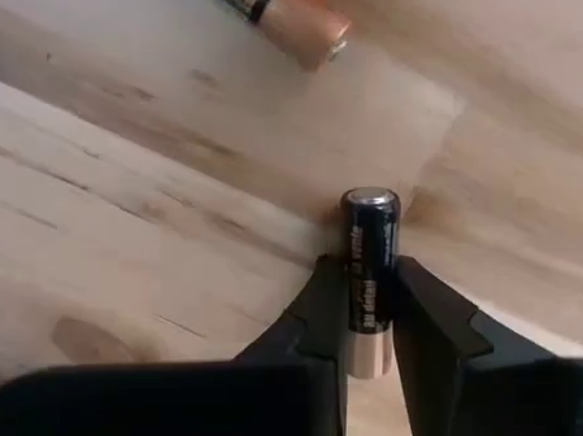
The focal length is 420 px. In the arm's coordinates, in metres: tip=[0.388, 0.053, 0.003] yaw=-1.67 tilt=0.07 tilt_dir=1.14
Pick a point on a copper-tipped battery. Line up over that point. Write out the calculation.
Copper-tipped battery: pixel (372, 208)
Where the gripper would land: (370, 257)
Offset right in the picture ≈ -0.001 m
Offset up in the picture ≈ 0.021 m
Picture right, in the arm's axes = (cos(yaw), sin(yaw)) = (cos(-1.67), sin(-1.67)) = (-0.099, -0.995)
Picture up, in the arm's axes = (-sin(yaw), cos(yaw)) = (0.995, -0.099)
Move = offset right × picture right + offset up × picture up = -0.001 × (-0.099, -0.995) + 0.021 × (0.995, -0.099) = (0.021, -0.001) m
Target = tip + move = (0.388, 0.053) + (0.021, -0.001) = (0.409, 0.052) m
Length of the move = √(0.021² + (-0.001)²) = 0.021 m
Lined up before the move (within 0.02 m)? 0.021 ≥ 0.02, so no
